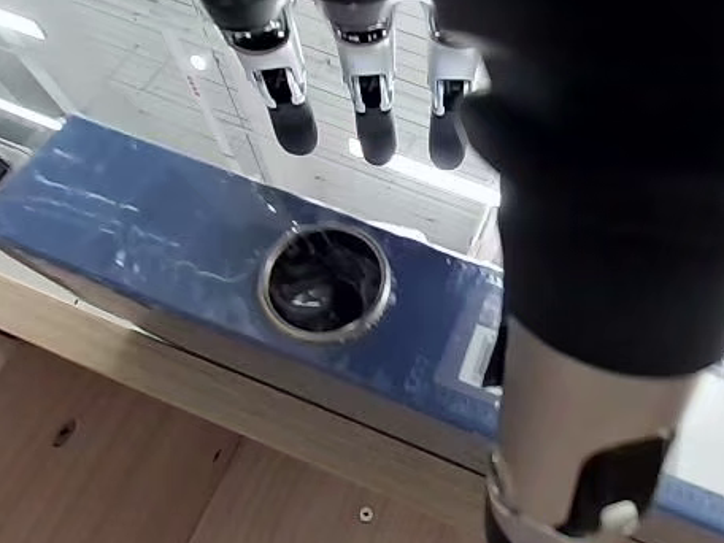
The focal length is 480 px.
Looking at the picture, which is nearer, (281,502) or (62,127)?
(62,127)

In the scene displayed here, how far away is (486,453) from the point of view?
0.14 metres

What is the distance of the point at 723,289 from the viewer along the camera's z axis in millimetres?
51

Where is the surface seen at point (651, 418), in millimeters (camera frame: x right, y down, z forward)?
(40, 20, 62)

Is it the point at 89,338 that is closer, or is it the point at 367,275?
the point at 367,275

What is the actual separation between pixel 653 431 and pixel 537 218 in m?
0.04

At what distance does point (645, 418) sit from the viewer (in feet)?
0.20

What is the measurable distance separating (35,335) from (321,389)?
0.12m

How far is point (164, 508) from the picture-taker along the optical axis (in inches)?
14.17

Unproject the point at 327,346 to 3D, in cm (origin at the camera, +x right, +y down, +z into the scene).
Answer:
(-0.9, 2.1, 14.1)

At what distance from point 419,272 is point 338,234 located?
0.03m

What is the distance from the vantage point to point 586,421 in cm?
6.5

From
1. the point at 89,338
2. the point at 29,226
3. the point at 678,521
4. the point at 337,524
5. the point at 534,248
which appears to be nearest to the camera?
the point at 534,248

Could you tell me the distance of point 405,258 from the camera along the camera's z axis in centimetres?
14.5

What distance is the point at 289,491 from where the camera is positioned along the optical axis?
42.2 centimetres

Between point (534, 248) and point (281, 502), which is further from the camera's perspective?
point (281, 502)

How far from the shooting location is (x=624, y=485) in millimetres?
71

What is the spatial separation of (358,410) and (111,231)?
0.10m

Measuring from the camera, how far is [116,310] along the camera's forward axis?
18.6 centimetres

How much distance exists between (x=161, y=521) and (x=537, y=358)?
37.1cm

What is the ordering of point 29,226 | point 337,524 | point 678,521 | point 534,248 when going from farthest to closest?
point 337,524, point 29,226, point 678,521, point 534,248

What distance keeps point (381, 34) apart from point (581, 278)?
105mm

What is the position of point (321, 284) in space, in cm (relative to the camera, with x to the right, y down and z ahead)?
(-1.2, 0.4, 15.1)
